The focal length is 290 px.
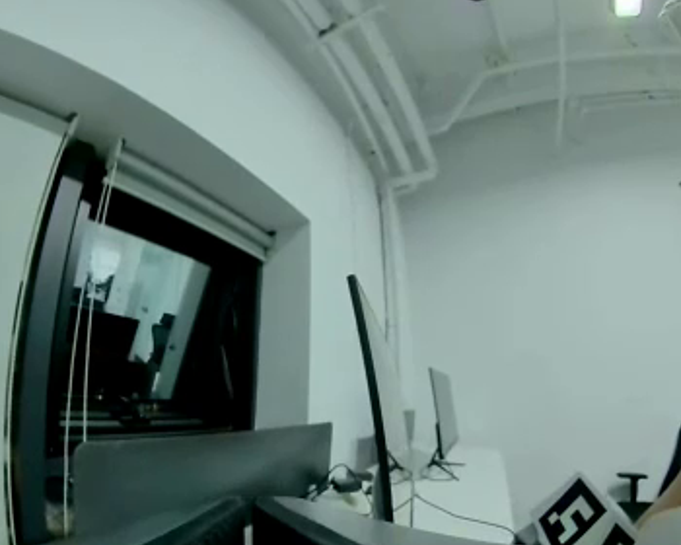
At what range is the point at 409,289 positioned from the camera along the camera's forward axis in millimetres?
2428

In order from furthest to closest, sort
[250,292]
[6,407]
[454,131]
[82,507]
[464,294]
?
1. [454,131]
2. [464,294]
3. [250,292]
4. [6,407]
5. [82,507]

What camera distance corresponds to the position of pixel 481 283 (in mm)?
2261

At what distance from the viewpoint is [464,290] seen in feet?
7.50

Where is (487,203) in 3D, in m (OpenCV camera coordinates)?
(1.174, -0.572, 2.452)

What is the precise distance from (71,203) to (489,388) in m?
2.44

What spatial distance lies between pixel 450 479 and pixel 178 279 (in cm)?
140.8

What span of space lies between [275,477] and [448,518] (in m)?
0.52

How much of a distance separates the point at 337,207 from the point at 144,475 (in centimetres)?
144.5

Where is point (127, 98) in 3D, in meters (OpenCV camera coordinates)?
(-0.469, -0.466, 0.581)

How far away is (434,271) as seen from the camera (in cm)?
241.3

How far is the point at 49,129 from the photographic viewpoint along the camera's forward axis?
491mm

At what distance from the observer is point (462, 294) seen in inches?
89.85

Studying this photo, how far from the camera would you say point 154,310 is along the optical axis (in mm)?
933

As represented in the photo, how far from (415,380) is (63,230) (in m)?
2.25

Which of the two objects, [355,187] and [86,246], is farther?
[355,187]

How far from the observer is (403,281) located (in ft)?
7.49

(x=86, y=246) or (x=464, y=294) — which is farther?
(x=464, y=294)

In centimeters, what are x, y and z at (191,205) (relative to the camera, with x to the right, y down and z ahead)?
(-48.6, -25.2, 93.5)

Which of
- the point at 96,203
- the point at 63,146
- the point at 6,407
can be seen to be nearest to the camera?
the point at 6,407

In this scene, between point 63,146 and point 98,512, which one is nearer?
point 98,512

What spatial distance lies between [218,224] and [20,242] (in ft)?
2.25

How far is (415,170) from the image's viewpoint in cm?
243.9
